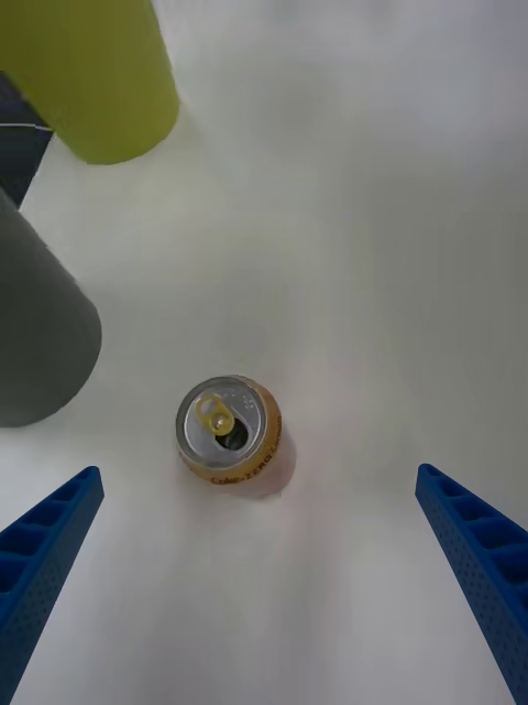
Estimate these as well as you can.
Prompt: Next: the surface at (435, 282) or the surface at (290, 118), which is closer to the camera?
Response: surface at (435, 282)

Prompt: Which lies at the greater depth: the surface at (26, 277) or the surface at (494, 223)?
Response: surface at (494, 223)

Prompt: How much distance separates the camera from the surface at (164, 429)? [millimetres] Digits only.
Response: 383

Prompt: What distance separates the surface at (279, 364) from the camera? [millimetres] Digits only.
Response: 390

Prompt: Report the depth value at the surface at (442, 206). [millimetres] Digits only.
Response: 430

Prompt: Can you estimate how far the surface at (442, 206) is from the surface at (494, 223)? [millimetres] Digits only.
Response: 51

